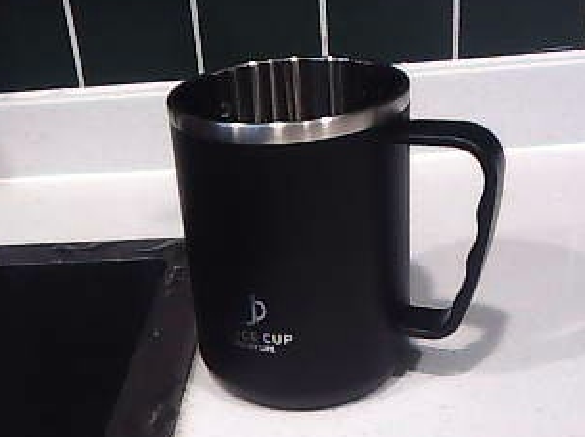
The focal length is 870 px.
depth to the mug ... 284 mm
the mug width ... 108 mm
